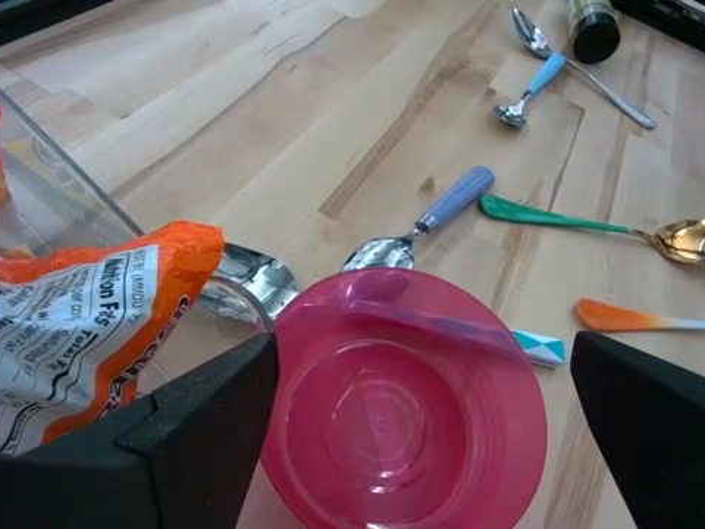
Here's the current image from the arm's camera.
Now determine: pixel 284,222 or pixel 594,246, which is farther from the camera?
That's pixel 594,246.
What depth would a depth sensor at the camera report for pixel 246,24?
It's about 391 mm away.
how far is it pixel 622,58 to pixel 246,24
It comes to 407 mm.
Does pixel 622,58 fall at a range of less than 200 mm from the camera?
No.
